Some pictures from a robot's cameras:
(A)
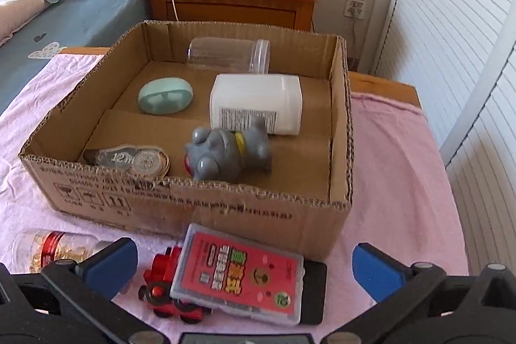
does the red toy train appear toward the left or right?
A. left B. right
A.
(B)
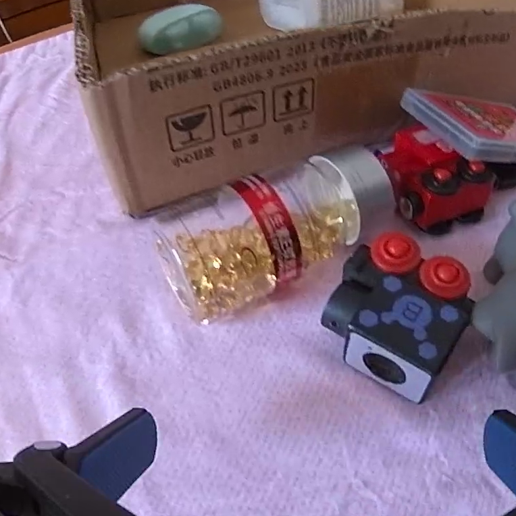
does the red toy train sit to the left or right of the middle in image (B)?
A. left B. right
B.
